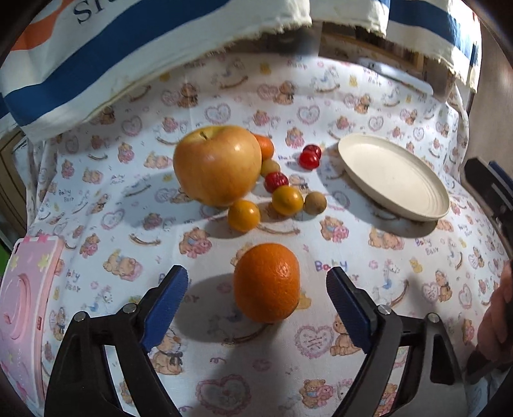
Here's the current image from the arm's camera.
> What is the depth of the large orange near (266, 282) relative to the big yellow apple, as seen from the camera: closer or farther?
closer
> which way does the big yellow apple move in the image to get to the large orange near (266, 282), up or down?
down
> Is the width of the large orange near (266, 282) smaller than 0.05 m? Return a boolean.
True
